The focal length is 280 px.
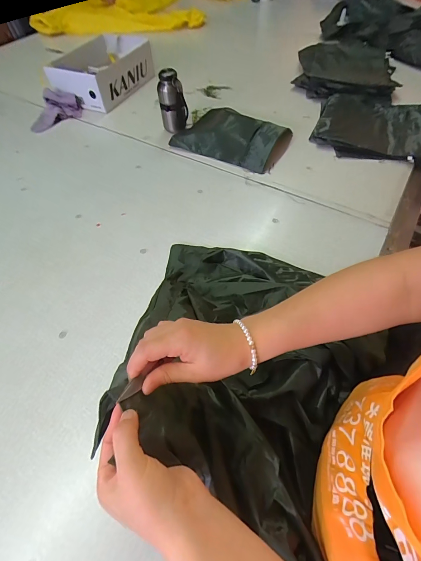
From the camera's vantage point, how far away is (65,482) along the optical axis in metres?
0.412

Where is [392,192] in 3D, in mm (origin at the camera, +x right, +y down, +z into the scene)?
(479, -233, 748)

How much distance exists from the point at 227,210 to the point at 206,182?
0.390 feet

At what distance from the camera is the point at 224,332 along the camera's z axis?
29.1 cm

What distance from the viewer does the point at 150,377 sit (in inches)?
10.72

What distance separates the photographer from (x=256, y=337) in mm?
289

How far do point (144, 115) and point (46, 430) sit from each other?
100.5 cm

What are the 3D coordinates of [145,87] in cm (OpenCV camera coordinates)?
(-25.4, -75.7, 111.1)

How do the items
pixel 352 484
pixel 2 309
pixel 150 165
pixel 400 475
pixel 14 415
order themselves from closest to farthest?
1. pixel 400 475
2. pixel 352 484
3. pixel 14 415
4. pixel 2 309
5. pixel 150 165

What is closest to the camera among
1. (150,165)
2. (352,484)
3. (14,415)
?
(352,484)

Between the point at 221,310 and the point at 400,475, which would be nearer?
the point at 400,475

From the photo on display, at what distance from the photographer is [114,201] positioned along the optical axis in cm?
77.4

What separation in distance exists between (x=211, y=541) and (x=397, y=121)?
46.38 inches

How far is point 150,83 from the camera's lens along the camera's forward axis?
112.0cm

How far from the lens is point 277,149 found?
2.646 ft

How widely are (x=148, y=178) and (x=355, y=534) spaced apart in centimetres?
82.8

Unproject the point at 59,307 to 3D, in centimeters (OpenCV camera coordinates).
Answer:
(-31.2, 5.6, 58.6)

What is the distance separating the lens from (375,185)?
0.763m

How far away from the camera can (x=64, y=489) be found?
407 millimetres

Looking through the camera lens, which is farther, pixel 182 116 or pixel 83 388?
pixel 182 116

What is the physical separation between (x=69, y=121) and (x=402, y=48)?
1317 millimetres

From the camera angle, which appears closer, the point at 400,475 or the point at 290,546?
the point at 400,475

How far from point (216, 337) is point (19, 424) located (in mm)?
409
